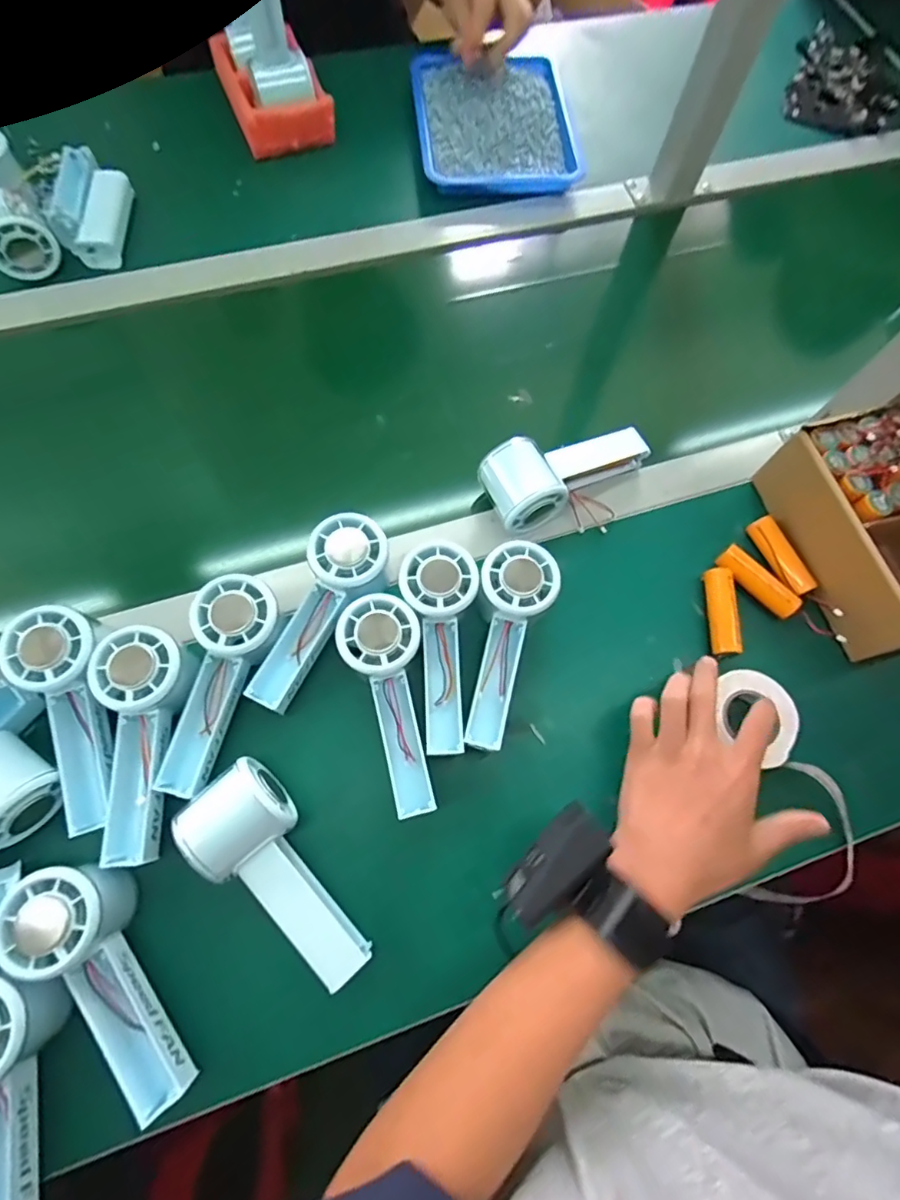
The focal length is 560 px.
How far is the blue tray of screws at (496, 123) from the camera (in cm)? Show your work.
Edge pixels: (416, 126), (571, 127)
Physical span ~ 17.4 cm
Span in pixels = sqrt((571 - 416)**2 + (127 - 126)**2) = 155 px
Distance from the camera = focal length * physical span / span in pixels = 560 * 17.4 / 155 = 62.9 cm
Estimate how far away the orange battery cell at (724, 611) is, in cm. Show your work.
Edge pixels: (717, 566), (727, 656)
Physical span ~ 7.2 cm
Span in pixels = sqrt((727 - 717)**2 + (656 - 566)**2) = 91 px
Distance from the camera = focal length * physical span / span in pixels = 560 * 7.2 / 91 = 44.3 cm
